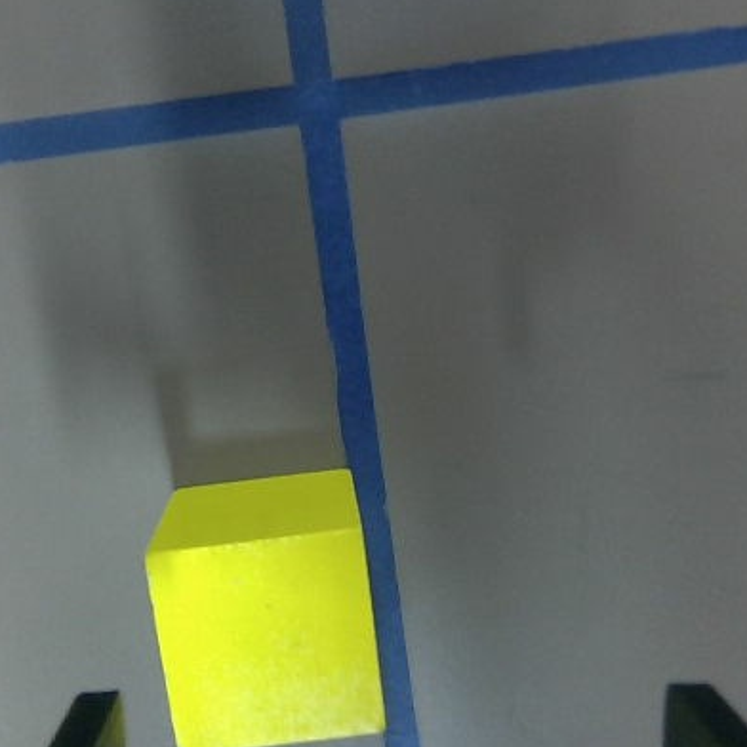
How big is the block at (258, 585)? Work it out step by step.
Physical size ≈ 6.7 cm
Edge pixels: (246, 480), (277, 743)
Size in pixels = sqrt((277 - 246)^2 + (743 - 480)^2) = 265 px
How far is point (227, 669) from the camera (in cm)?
20.3
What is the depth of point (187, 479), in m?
0.244
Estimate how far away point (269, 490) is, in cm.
23.3
